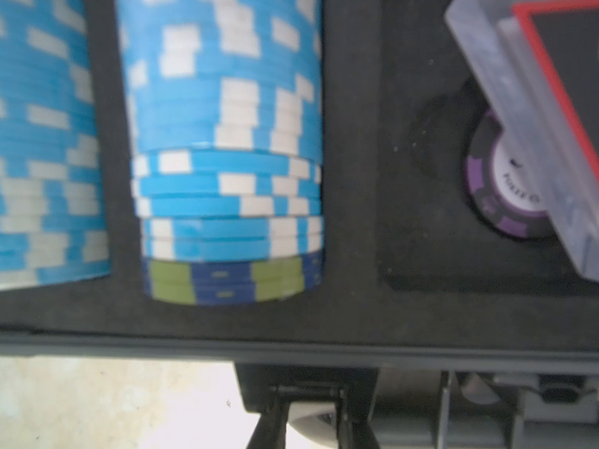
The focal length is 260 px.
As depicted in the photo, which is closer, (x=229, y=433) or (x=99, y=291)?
(x=99, y=291)

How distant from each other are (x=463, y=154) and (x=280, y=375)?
74mm

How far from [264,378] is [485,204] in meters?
0.07

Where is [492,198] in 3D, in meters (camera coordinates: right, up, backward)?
(0.050, 0.006, -0.066)

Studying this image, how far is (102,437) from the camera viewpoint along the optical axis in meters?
0.13

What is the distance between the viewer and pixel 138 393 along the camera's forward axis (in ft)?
0.41

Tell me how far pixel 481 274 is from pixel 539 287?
0.01m

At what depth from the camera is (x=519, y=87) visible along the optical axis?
0.06m

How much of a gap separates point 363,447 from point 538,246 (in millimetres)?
67

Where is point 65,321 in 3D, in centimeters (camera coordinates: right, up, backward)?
(-5.9, -2.3, -7.0)

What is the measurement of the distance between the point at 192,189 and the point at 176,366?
4.24 inches

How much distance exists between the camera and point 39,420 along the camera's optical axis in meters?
0.13

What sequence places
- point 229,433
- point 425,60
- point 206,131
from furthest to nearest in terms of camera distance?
point 229,433 > point 425,60 > point 206,131

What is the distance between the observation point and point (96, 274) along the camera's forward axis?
0.215 ft

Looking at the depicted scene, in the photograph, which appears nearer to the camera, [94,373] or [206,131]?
[206,131]

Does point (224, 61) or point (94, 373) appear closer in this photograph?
point (224, 61)

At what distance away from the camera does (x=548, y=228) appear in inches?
2.54

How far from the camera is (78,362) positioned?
0.13m

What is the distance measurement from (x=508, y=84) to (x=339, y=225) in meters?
0.05

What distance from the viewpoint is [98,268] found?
6.6cm

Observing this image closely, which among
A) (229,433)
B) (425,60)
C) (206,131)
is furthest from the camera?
(229,433)

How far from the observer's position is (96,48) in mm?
65

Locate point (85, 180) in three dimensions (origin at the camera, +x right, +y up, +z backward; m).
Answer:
(-0.050, 0.009, -0.065)
